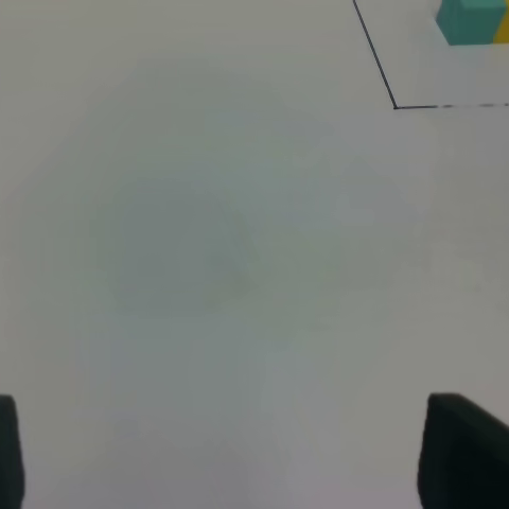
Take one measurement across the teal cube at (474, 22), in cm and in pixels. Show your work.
Actual size ≈ 5.4 cm
Edge pixels: (437, 22), (499, 22)
Size in the image = 499 − 437 = 62 px
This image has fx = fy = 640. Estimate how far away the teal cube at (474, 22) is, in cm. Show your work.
Depth = focal length × actual size / size in the image = 640 × 5.4 / 62 = 55.7 cm
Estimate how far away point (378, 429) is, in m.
0.364
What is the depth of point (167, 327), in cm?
39.8
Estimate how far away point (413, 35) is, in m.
0.589
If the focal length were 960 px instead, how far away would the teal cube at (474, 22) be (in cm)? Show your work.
Depth = focal length × actual size / size in the image = 960 × 5.4 / 62 = 83.6 cm
